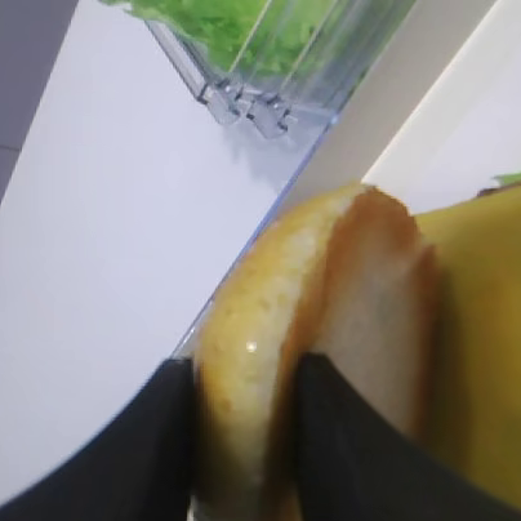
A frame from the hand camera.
Give me the in-plane correction for aiming the gripper at the golden top bun at x=268, y=323. In cm, please. Tell me briefly.
Answer: Approximately 0.4 centimeters right and 2.3 centimeters up.
